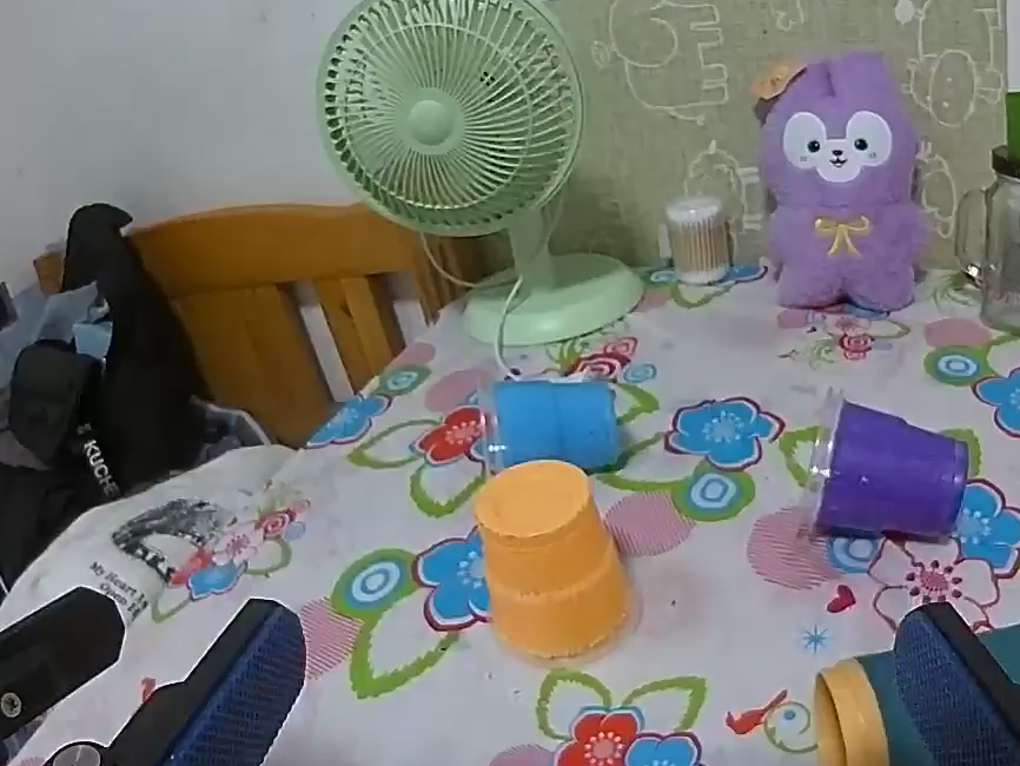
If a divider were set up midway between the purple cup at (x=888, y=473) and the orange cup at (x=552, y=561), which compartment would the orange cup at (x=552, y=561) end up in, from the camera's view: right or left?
left
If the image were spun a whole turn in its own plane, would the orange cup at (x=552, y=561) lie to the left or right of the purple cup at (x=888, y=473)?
left
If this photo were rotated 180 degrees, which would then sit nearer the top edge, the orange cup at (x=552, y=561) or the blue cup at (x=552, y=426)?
the orange cup
